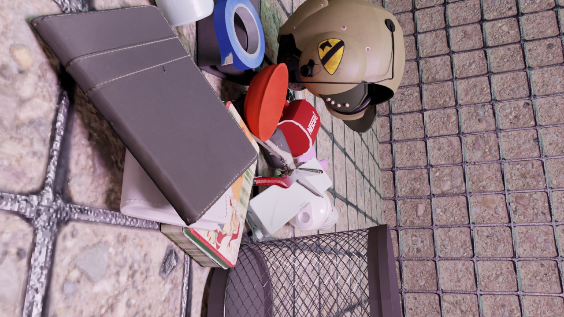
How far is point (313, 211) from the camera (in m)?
0.84
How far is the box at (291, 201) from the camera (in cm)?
70.9
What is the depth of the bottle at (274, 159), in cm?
76.4
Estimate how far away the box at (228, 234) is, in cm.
53.8
